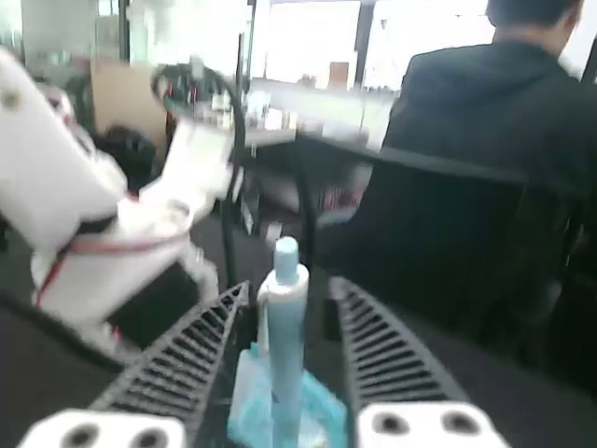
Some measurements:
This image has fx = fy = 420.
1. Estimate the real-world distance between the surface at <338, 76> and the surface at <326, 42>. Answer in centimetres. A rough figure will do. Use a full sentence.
As the crow flies, the surface at <338, 76> to the surface at <326, 42> is 26 centimetres.
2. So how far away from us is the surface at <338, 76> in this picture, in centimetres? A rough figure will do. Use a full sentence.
The camera sees the surface at <338, 76> at a depth of 272 centimetres.
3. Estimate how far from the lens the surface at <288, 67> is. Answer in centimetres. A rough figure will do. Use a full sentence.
The z-distance from the camera to the surface at <288, 67> is 295 centimetres.
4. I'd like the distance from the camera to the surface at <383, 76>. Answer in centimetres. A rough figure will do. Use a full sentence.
From the look of it, the surface at <383, 76> is 261 centimetres from the camera.
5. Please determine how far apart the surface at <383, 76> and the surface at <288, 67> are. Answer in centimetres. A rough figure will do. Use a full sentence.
The surface at <383, 76> and the surface at <288, 67> are 70 centimetres apart.
